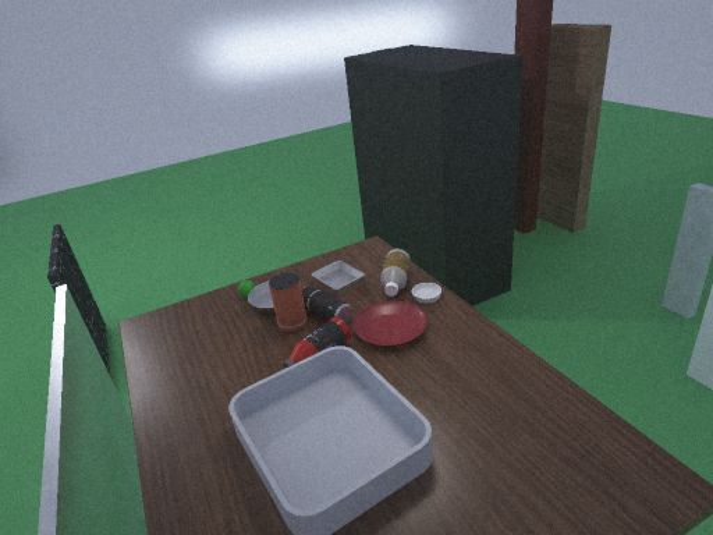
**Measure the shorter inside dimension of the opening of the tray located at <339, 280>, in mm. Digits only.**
85

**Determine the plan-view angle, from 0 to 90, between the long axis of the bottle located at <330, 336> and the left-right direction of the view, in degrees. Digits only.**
48

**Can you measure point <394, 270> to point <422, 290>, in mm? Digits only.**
84

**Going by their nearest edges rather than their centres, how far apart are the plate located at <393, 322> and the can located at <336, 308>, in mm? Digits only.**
12

